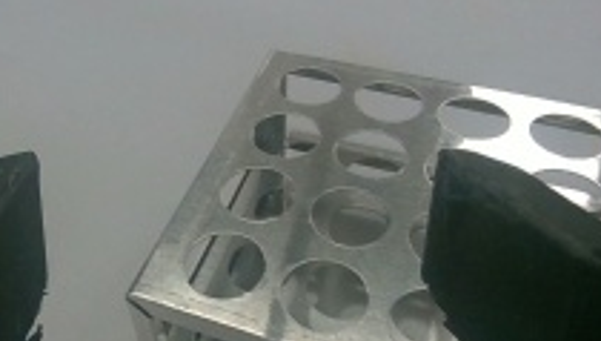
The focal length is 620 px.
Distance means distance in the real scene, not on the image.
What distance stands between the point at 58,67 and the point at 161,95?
64 millimetres

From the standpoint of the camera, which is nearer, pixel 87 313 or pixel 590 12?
pixel 87 313

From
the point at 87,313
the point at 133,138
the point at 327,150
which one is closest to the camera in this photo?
the point at 327,150

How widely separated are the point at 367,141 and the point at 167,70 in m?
0.174

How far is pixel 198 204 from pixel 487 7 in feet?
0.883

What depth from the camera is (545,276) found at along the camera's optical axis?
8.1cm

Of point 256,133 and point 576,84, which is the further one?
point 576,84

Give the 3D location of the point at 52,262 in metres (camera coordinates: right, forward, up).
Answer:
(-0.095, 0.226, -0.035)

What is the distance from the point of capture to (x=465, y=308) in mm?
97

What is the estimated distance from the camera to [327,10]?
0.364 meters

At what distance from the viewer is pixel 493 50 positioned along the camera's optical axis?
33.9 centimetres

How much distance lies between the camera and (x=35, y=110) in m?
0.291

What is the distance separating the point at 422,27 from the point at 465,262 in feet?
0.900

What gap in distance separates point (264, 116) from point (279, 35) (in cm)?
17.4

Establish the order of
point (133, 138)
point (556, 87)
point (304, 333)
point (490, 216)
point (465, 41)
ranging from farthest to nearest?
point (465, 41), point (556, 87), point (133, 138), point (304, 333), point (490, 216)

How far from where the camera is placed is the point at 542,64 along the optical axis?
1.085 feet

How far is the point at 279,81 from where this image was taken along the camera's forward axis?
19.2 centimetres

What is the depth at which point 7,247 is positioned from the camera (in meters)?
0.078

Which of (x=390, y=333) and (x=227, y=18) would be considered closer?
(x=390, y=333)

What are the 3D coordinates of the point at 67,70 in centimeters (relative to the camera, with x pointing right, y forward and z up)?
(-12.2, 31.5, 5.3)

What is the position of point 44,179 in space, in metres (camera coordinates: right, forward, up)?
(-0.111, 0.257, -0.003)

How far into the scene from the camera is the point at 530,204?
0.287ft

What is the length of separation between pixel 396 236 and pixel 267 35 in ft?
0.716
